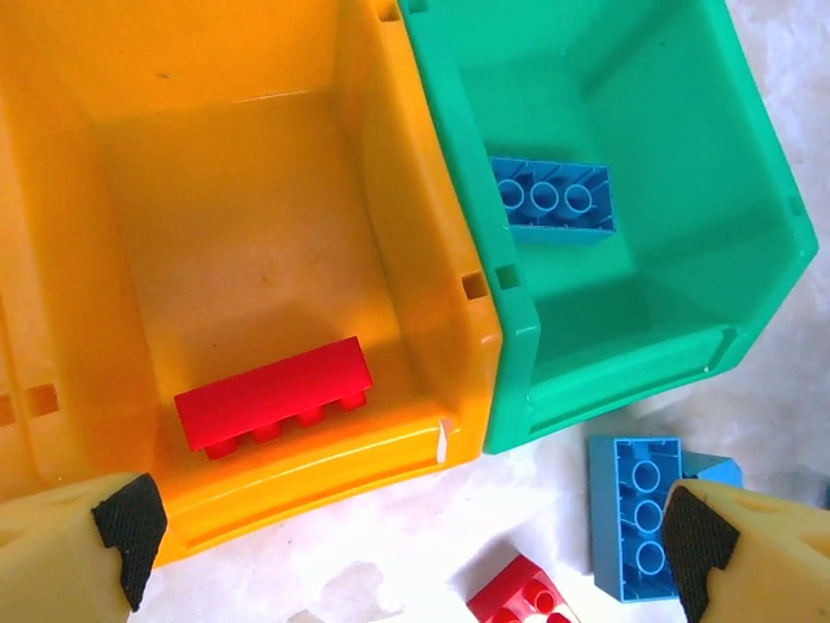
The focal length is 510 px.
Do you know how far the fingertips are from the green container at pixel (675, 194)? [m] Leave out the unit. 0.186
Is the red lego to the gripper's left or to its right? left
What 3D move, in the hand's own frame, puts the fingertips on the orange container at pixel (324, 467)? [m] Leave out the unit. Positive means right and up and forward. -0.028, -0.044, 0.057
